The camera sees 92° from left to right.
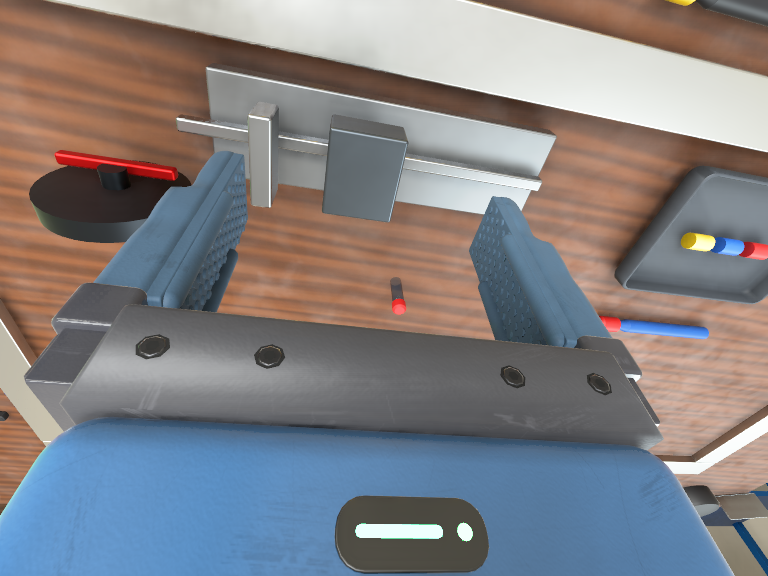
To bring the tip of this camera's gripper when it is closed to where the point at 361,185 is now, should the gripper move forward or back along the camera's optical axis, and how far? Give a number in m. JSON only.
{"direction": "forward", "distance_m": 0.101}

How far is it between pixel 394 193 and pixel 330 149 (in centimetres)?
5.1

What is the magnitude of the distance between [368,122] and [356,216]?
6.3 cm

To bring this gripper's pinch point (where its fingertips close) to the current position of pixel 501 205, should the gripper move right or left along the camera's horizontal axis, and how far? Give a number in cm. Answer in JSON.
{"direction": "right", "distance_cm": 5.1}

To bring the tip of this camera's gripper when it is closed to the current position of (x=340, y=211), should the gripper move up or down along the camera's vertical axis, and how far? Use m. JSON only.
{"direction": "up", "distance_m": 0.021}

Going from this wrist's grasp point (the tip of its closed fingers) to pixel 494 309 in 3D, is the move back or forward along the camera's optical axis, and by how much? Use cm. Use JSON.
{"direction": "back", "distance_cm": 1.8}

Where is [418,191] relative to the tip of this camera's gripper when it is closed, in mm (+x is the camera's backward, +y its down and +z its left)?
(-162, -49, -35)

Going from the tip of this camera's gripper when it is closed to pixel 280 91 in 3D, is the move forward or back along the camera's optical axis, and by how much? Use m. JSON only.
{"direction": "forward", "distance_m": 0.108}

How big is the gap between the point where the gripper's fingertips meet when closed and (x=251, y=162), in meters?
0.12

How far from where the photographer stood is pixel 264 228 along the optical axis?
350 millimetres

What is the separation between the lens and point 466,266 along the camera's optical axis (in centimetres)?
39.4

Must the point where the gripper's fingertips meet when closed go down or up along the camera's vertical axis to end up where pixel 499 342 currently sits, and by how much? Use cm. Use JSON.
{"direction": "down", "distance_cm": 4.3}

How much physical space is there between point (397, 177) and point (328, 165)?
4.6cm

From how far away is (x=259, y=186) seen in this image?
0.799 ft

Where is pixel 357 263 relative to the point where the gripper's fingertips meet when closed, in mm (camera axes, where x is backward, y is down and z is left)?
(-233, 7, 21)

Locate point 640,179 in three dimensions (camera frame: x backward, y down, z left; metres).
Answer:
(-0.341, -0.100, -0.236)

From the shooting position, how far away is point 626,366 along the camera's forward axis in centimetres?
8.8

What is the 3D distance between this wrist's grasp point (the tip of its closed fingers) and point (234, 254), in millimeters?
55

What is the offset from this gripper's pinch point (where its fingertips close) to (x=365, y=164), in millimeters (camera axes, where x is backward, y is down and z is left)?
(-91, -48, 6)

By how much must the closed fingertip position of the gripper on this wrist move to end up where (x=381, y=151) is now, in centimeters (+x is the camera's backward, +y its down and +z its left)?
(-8.7, -5.4, -0.5)
